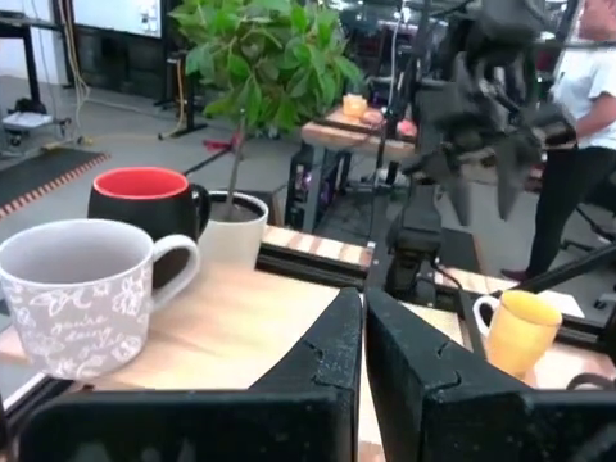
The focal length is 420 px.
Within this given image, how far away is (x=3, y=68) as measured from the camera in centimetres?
444.0

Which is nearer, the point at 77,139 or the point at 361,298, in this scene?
the point at 361,298

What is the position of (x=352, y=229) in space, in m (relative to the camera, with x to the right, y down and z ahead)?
(0.310, -0.013, 2.886)

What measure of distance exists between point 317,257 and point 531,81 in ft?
1.630

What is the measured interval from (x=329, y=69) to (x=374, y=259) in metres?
0.386

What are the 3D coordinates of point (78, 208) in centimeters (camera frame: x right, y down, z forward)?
(-160.7, -15.7, 296.3)

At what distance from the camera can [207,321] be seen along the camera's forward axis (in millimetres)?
409

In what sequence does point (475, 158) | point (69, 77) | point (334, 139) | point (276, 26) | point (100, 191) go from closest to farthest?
1. point (100, 191)
2. point (475, 158)
3. point (276, 26)
4. point (334, 139)
5. point (69, 77)

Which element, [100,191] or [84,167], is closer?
[100,191]

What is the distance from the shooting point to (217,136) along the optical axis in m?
4.995

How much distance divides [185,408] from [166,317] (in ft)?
1.310

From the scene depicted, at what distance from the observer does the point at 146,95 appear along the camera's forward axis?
5.438 m

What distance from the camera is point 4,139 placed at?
3.614m

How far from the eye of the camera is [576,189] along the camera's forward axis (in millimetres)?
2061

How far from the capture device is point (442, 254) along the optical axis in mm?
718

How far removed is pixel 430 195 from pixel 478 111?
0.266m

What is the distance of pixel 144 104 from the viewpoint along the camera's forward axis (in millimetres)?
5628
